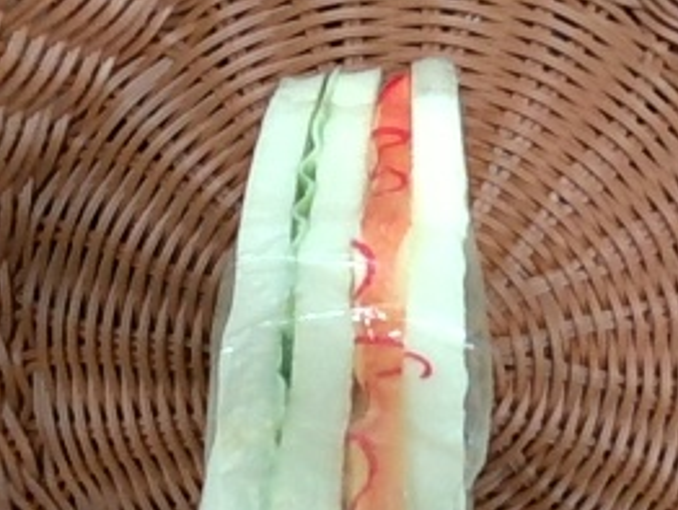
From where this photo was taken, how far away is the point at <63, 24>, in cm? 25.6 centimeters
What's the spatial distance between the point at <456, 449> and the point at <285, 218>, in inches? 2.6 inches
